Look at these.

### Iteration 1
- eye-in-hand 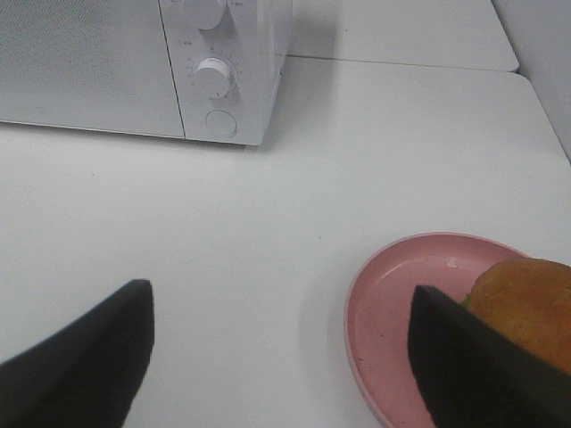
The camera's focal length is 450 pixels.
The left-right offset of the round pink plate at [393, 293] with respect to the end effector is 9.6 cm to the right.

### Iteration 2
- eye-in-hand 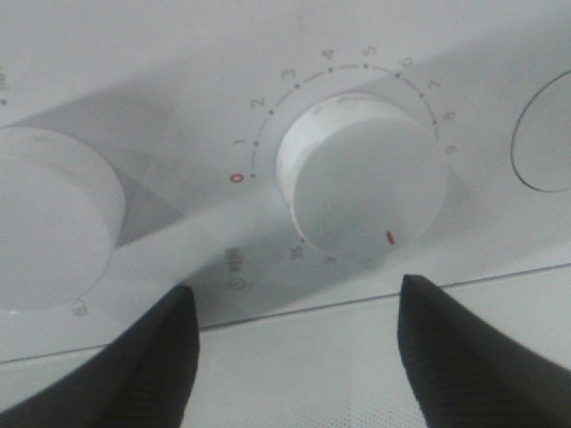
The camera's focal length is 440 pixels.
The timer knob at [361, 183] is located 4.9 cm from the end effector's fingertips.

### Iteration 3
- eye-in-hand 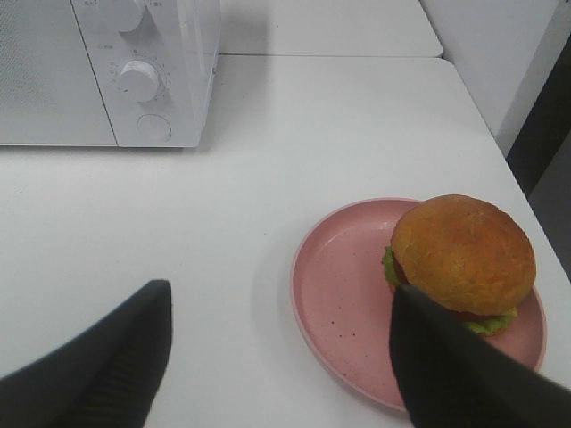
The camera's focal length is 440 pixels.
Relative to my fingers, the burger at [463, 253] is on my right.
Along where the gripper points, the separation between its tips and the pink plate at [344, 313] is 21.4 cm.
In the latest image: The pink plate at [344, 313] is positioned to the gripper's right.
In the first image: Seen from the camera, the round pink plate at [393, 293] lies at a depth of 39.6 cm.
